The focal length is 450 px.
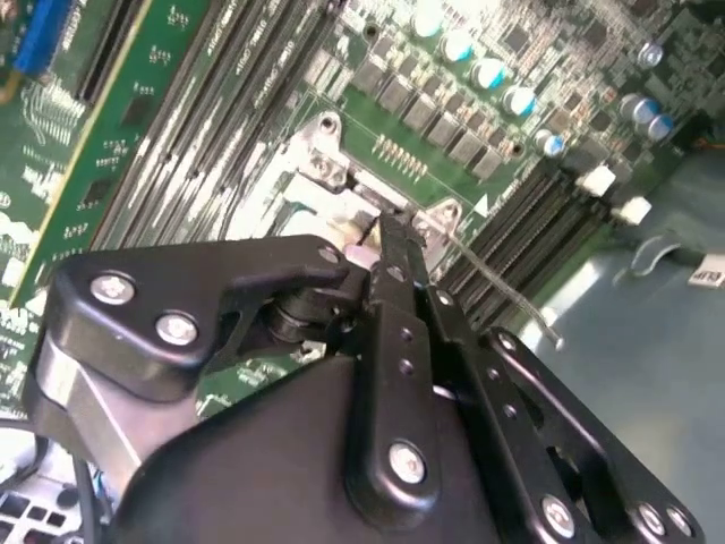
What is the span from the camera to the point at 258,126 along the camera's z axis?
15.3 cm

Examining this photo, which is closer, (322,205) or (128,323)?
(128,323)

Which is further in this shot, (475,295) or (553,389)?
(475,295)

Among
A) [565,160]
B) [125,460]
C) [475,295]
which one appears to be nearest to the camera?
[125,460]

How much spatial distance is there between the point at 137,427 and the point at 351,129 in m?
0.121

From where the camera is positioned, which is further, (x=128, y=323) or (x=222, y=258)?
(x=222, y=258)

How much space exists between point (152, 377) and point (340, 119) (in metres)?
0.115

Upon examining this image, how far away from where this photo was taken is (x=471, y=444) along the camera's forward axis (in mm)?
81

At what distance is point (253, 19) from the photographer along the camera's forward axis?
0.138 meters

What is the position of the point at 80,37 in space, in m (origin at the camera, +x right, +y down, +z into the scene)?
(-0.087, -0.072, 0.139)

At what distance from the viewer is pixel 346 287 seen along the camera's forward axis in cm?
11.5

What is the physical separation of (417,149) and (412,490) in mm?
126

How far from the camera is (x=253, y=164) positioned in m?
0.159

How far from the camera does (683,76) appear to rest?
0.511 feet

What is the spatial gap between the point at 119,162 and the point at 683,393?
7.46 inches

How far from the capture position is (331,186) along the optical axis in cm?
16.3

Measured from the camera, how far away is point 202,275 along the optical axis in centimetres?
8.2

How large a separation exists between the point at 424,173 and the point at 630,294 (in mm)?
90

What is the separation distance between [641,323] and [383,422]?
0.132 m

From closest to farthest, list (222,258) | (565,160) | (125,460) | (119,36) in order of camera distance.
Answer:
(125,460) → (222,258) → (119,36) → (565,160)

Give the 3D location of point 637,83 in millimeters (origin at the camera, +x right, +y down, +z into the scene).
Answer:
(97, -65, 156)

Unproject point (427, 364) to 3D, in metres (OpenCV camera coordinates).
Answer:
(0.013, 0.018, 0.087)

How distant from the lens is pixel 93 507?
188 millimetres
